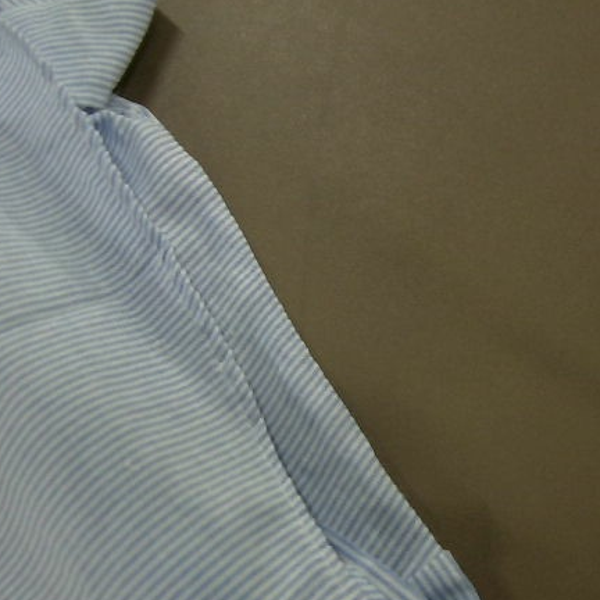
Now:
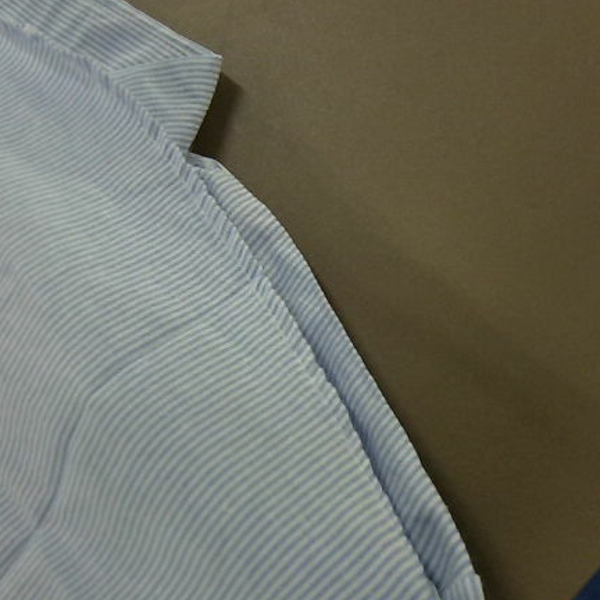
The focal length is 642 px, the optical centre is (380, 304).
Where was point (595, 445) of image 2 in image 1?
out of view
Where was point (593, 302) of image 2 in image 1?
out of view
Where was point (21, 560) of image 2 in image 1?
out of view
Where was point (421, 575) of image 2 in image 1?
out of view
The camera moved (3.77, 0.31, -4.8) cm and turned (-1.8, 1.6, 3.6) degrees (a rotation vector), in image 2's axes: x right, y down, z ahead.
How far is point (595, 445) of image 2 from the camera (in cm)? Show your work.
In image 1: out of view, so can't triangulate
Depth by eye ~ 20.7 cm
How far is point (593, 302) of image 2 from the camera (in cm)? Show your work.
In image 1: out of view, so can't triangulate
Depth by eye ~ 21.4 cm
